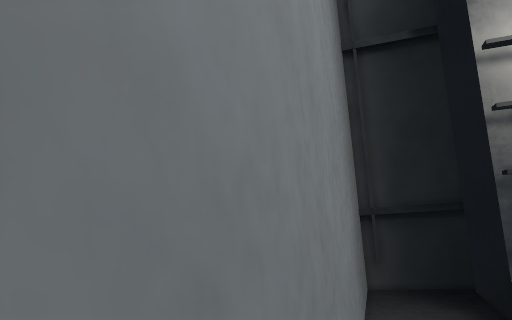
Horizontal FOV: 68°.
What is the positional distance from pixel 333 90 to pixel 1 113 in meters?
1.681

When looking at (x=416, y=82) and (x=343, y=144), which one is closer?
(x=343, y=144)

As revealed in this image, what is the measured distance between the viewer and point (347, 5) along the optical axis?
3116mm

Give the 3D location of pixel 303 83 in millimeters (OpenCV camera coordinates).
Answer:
(109, -176, 868)

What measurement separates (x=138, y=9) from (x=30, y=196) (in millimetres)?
141

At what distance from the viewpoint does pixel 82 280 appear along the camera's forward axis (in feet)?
0.552

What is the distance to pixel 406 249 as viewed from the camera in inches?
109.03

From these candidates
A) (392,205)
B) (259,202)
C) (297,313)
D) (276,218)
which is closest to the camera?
(259,202)

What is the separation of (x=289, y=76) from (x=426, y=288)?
100.06 inches

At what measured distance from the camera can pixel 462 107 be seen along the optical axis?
232.8 centimetres

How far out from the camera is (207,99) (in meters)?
0.325

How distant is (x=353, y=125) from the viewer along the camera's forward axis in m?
2.988

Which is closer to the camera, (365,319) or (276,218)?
(276,218)

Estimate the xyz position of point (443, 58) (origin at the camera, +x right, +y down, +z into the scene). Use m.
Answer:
(1.338, -0.724, 2.698)

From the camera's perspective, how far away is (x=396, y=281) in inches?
108.85

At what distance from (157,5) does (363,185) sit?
281.6cm

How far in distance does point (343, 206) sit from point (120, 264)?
144.0 centimetres

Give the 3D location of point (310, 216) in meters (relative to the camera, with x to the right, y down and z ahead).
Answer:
(0.110, 0.114, 0.762)

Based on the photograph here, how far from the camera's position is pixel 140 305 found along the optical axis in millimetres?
206

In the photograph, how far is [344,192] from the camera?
1696mm

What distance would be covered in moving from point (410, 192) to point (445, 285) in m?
0.686

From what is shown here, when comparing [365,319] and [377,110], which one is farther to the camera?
[377,110]

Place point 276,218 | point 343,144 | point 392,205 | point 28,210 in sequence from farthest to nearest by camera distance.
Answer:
point 392,205
point 343,144
point 276,218
point 28,210
